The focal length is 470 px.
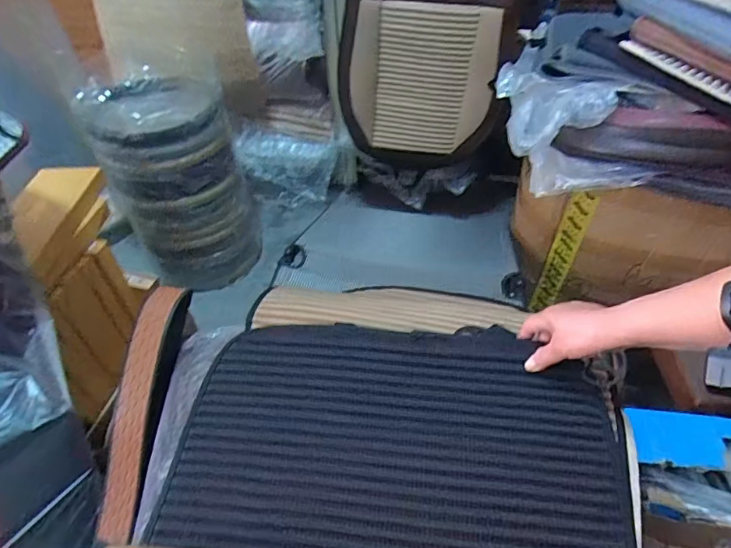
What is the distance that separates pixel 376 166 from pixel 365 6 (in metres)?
0.52

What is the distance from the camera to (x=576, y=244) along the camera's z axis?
3.379ft

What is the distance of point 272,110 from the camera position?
71.23 inches

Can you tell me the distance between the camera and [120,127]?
1.25 metres

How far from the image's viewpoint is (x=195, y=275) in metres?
1.56

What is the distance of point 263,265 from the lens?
1.81m

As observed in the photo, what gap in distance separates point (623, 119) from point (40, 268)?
1126mm

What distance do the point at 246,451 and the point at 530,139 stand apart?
71.0cm

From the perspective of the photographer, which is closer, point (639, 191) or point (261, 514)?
point (261, 514)

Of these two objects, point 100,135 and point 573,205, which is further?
point 100,135

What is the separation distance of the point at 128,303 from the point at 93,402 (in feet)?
0.77

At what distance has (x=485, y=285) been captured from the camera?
0.99m

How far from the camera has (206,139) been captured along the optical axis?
4.335ft

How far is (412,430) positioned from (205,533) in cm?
22.5

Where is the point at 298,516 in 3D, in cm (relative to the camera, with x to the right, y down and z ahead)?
(-6.4, 23.4, 45.1)

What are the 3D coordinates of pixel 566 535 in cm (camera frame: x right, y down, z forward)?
(18.6, 24.1, 43.2)

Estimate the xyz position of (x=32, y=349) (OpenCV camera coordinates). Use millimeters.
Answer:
(-564, 129, 792)

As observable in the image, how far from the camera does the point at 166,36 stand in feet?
4.59

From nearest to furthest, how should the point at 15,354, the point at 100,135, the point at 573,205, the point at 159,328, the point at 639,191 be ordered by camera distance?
1. the point at 159,328
2. the point at 15,354
3. the point at 639,191
4. the point at 573,205
5. the point at 100,135

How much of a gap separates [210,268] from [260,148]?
1.885ft

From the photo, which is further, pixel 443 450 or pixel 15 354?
pixel 15 354

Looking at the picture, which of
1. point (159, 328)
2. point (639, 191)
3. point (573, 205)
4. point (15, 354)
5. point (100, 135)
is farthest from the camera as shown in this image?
point (100, 135)

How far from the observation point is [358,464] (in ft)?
1.58
